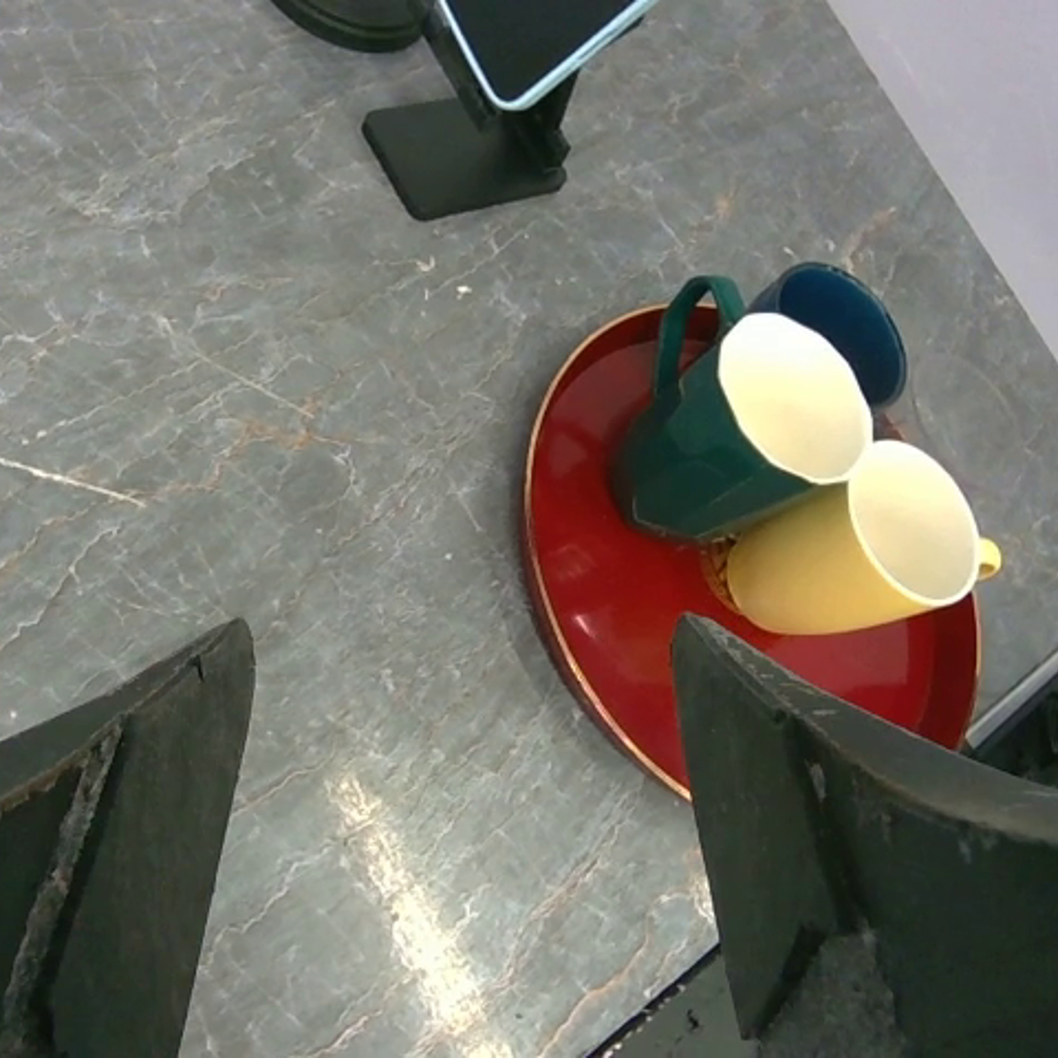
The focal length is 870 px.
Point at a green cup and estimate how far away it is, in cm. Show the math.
Location: (726, 430)
Opposite edges: (650, 392), (858, 459)
Apparent size = √((858 - 650)² + (459 - 392)²) = 219 px
Actual size ≈ 9.8 cm
Depth = focal length · actual size / apparent size = 870 · 9.8 / 219 = 38.9 cm
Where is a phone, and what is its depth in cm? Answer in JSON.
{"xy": [525, 36], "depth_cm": 40.3}
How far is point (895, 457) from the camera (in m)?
0.405
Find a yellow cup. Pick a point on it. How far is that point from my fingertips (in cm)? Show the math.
Where the fingertips would meet: pixel (463, 640), depth ≈ 14.9 cm
Yellow cup: pixel (858, 541), depth ≈ 37.4 cm
Ahead = object depth - fingertip depth = 37.4 - 14.9 = 22.5 cm
Right of the fingertips ≈ 16.9 cm
Down from the fingertips ≈ -1.5 cm
Straight-line distance = √(ahead² + right² + down²) = √(22.5² + 16.9² + (-1.5)²) = 28.2 cm
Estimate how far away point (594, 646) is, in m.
0.422
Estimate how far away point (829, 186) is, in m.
0.648
